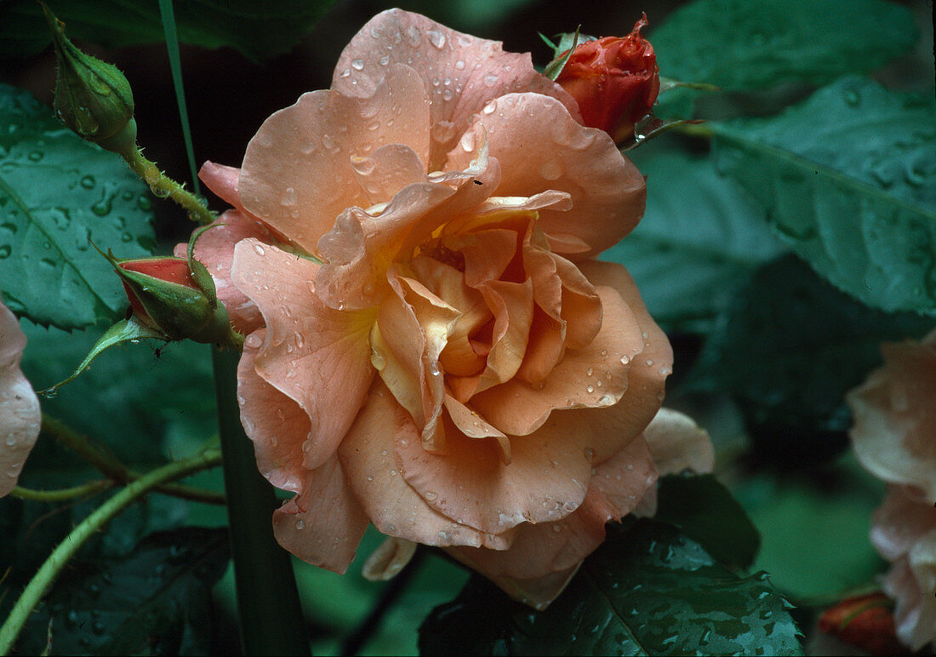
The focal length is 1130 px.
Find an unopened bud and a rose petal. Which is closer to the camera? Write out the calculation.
Unopened bud: pixel (174, 299), depth ~ 18.0 cm
Rose petal: pixel (440, 71), depth ~ 21.3 cm
Comparison: 18.0 < 21.3
Closer to the camera: unopened bud
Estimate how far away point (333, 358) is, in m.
0.20
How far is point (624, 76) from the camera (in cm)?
20.6
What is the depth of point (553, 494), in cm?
20.2
